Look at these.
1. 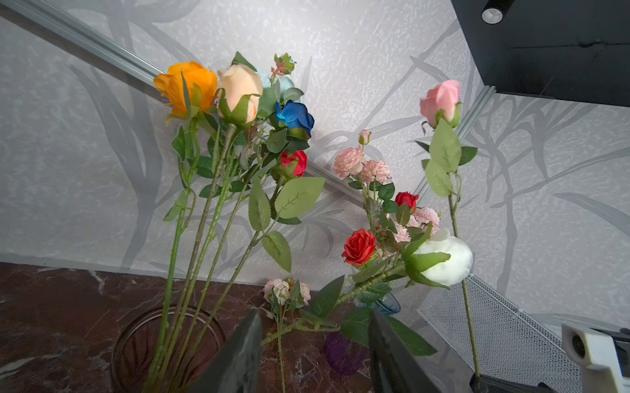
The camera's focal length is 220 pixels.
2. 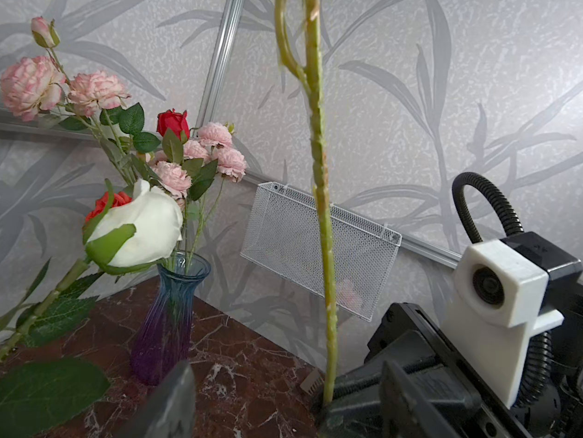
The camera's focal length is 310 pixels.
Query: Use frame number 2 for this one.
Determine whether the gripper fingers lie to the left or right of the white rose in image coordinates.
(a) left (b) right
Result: (b)
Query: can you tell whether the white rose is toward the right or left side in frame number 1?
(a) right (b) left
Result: (a)
